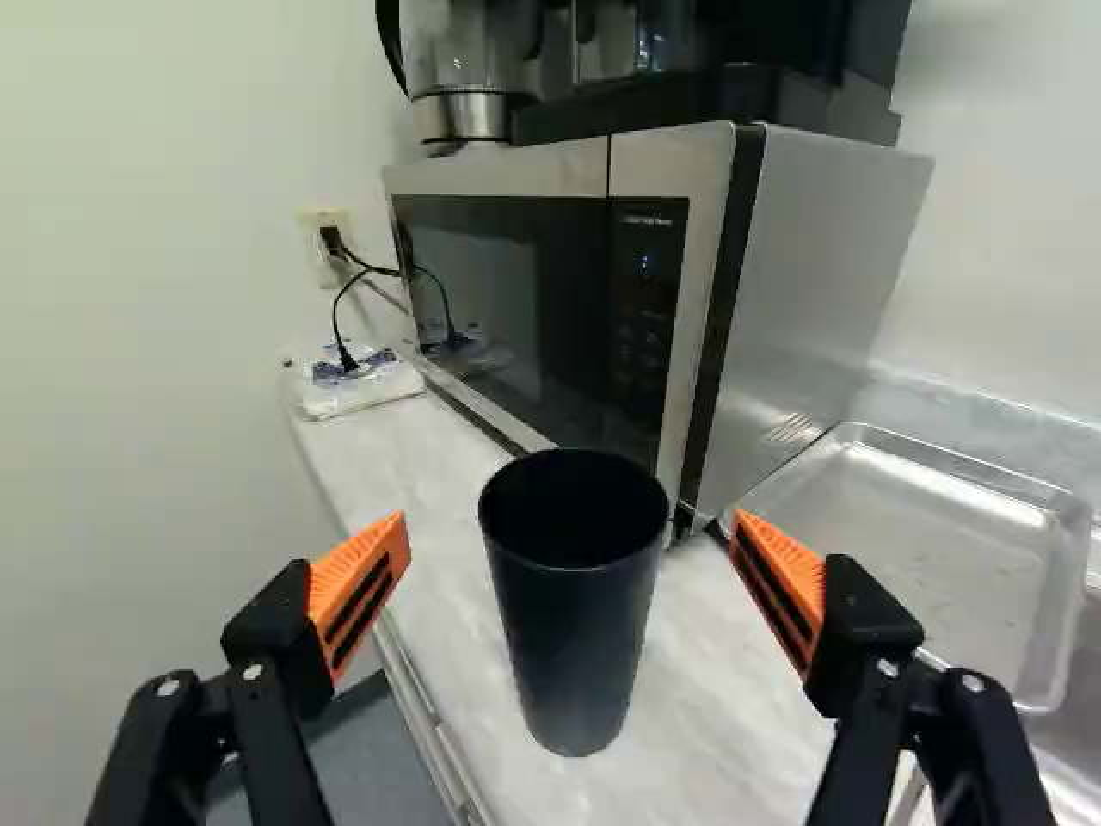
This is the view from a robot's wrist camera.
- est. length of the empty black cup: 178 millimeters
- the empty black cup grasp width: 68 millimeters
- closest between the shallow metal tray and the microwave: the microwave
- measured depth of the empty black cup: 162 millimeters
